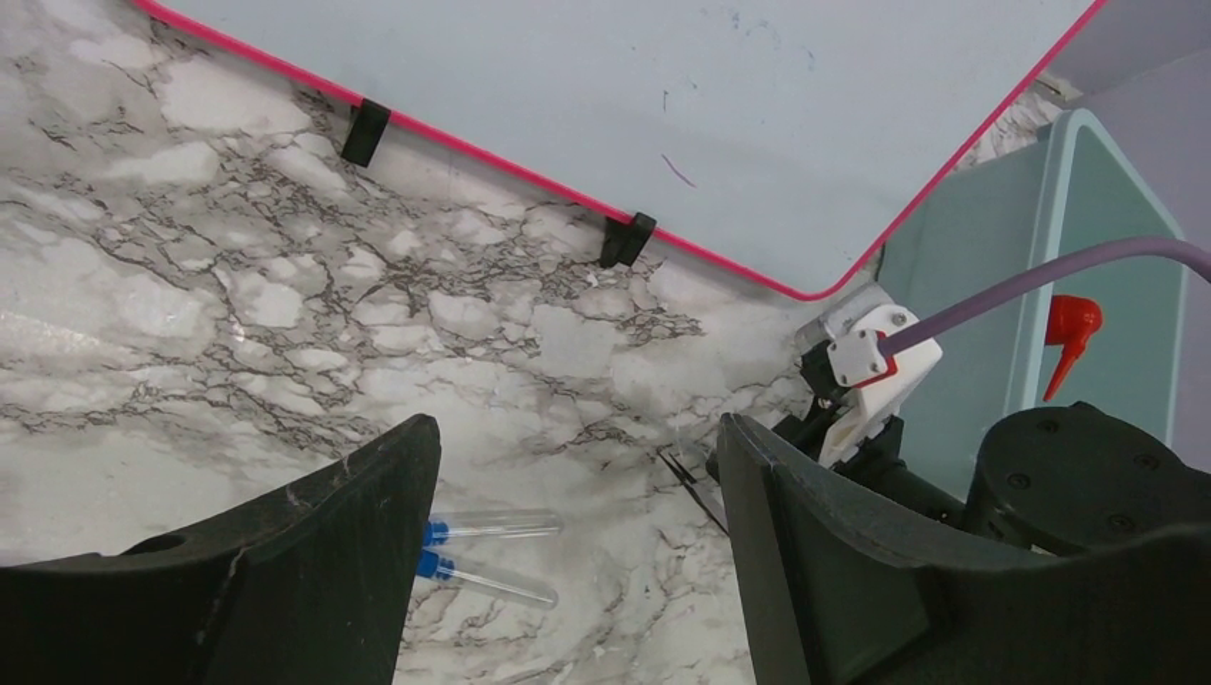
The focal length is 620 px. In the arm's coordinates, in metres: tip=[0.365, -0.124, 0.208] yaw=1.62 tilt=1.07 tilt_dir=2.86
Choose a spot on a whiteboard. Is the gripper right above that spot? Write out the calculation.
Whiteboard: pixel (759, 120)
Going straight down, the gripper lands at: (397, 421)
Offset right in the picture ≈ 0.160 m
Offset up in the picture ≈ 0.160 m
Picture right, in the arm's axes = (cos(yaw), sin(yaw)) = (cos(1.62), sin(1.62)) = (-0.049, 0.999)
Picture up, in the arm's axes = (-sin(yaw), cos(yaw)) = (-0.999, -0.049)
Move = offset right * picture right + offset up * picture up = 0.160 * (-0.049, 0.999) + 0.160 * (-0.999, -0.049) = (-0.168, 0.152) m
Target = tip + move = (0.365, -0.124) + (-0.168, 0.152) = (0.197, 0.028) m
Length of the move = sqrt((-0.168)^2 + 0.152^2) = 0.227 m
Lined up (within 0.02 m)? 0.227 >= 0.02, so no
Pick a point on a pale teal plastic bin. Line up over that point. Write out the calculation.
Pale teal plastic bin: pixel (1057, 199)
Going straight down, the gripper lands at: (397, 421)
Offset right in the picture ≈ 0.365 m
Offset up in the picture ≈ 0.140 m
Picture right, in the arm's axes = (cos(yaw), sin(yaw)) = (cos(1.62), sin(1.62)) = (-0.049, 0.999)
Picture up, in the arm's axes = (-sin(yaw), cos(yaw)) = (-0.999, -0.049)
Move = offset right * picture right + offset up * picture up = 0.365 * (-0.049, 0.999) + 0.140 * (-0.999, -0.049) = (-0.158, 0.358) m
Target = tip + move = (0.365, -0.124) + (-0.158, 0.358) = (0.207, 0.234) m
Length of the move = sqrt((-0.158)^2 + 0.358^2) = 0.391 m
Already lined up (within 0.02 m)? 0.391 >= 0.02, so no
